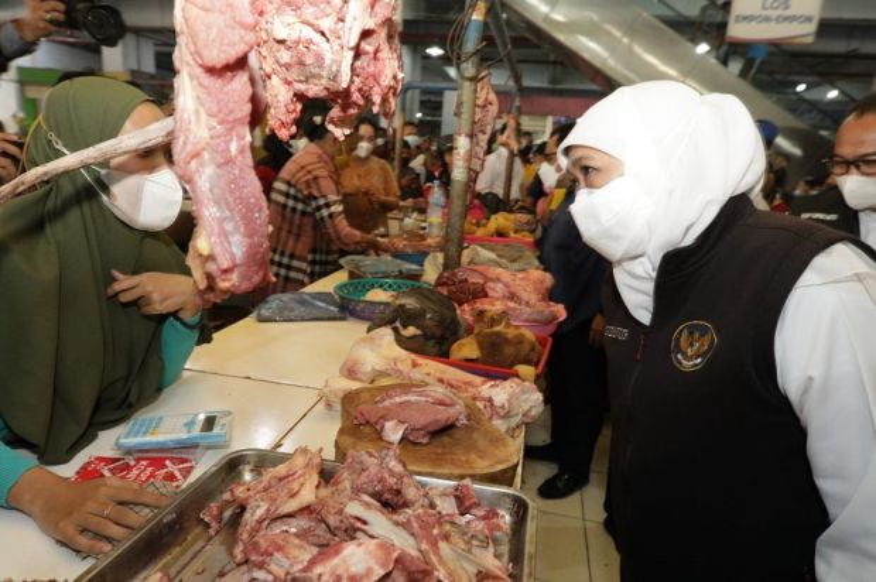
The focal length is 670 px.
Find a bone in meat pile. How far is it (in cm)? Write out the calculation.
Location: (425, 370)
Opposite edges: (346, 359), (541, 407)
Size in the image = √((541 − 346)² + (407 − 359)²) = 201 px
True size ≈ 39.5 cm
Distance = focal length × true size / size in the image = 670 × 39.5 / 201 = 131.7 cm
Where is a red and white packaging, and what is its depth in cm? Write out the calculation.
Location: (139, 469)
Opposite edges: (78, 469), (192, 469)
Size in the image = 192 − 78 = 114 px
True size ≈ 18.1 cm
Distance = focal length × true size / size in the image = 670 × 18.1 / 114 = 106.4 cm
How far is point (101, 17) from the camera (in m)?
1.167
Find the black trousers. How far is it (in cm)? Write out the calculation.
Location: (575, 397)
Opposite edges: (575, 473), (578, 325)
Size in the image = √((578 − 575)² + (473 − 325)²) = 148 px
True size ≈ 51.7 cm
Distance = focal length × true size / size in the image = 670 × 51.7 / 148 = 234.0 cm
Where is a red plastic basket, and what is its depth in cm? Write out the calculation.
Location: (499, 370)
Opposite edges: (420, 356), (547, 356)
Size in the image = 547 − 420 = 127 px
True size ≈ 25.9 cm
Distance = focal length × true size / size in the image = 670 × 25.9 / 127 = 136.6 cm
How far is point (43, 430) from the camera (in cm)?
102.4
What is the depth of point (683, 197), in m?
1.024
